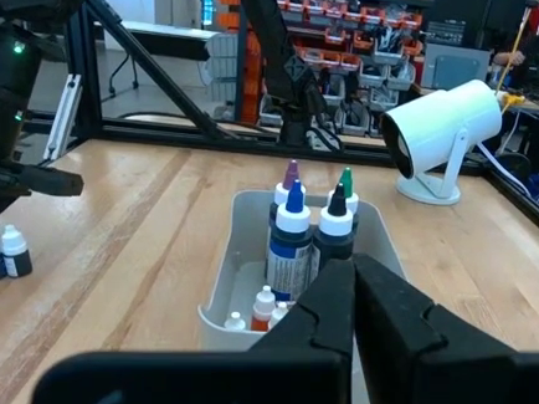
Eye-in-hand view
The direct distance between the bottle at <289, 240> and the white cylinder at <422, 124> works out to 13 inches.
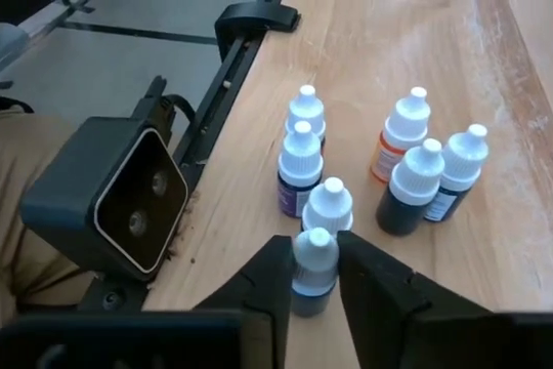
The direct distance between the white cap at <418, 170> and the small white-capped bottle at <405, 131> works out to 1 inch.
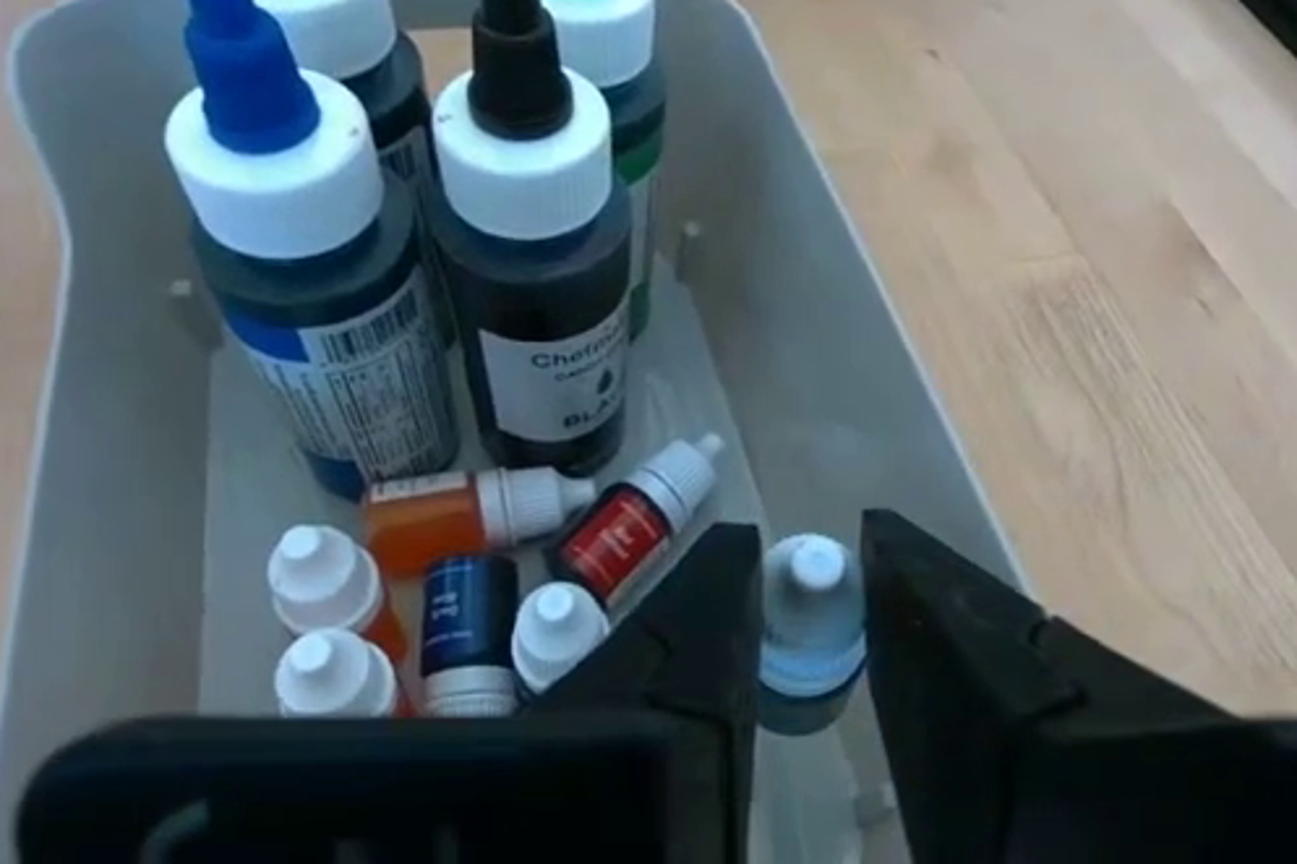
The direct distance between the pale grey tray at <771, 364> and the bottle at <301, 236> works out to 4 inches.
